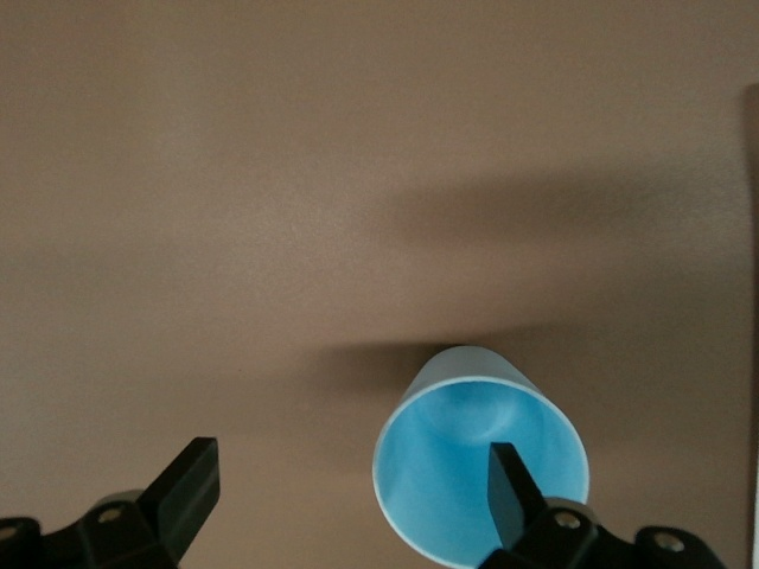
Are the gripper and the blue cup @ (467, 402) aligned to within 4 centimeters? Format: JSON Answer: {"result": false}
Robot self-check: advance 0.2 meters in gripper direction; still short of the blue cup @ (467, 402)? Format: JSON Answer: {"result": false}
